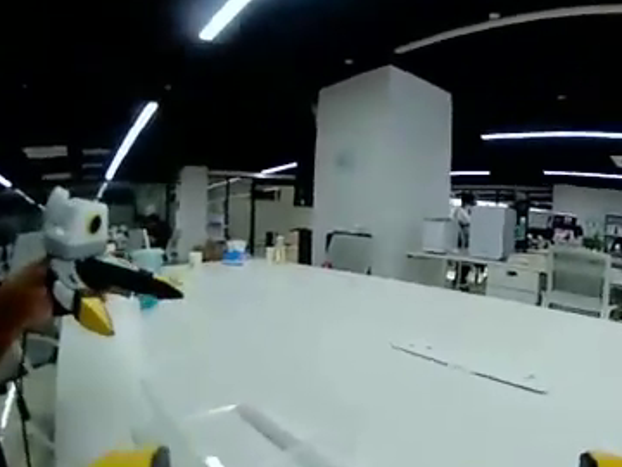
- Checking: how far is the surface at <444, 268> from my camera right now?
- approx. 362.1 cm
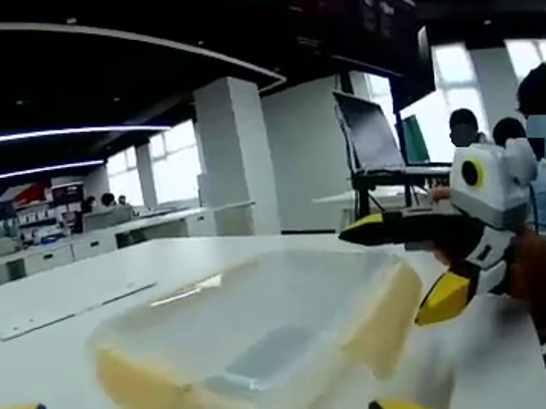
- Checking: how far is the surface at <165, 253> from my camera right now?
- approx. 86.3 cm
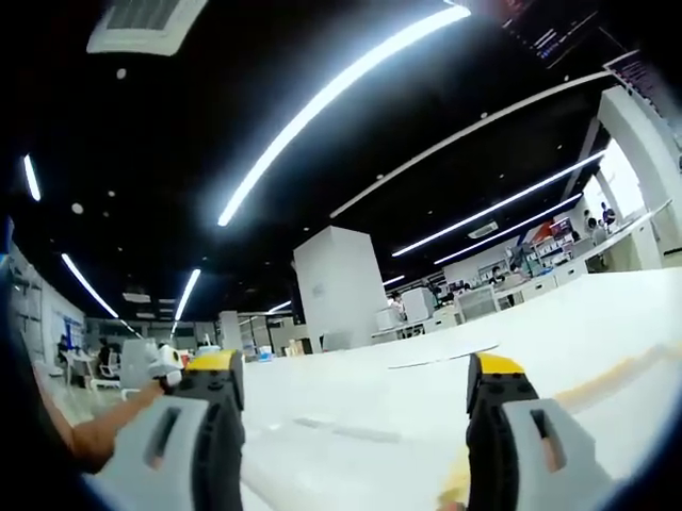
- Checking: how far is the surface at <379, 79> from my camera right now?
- approx. 159.3 cm
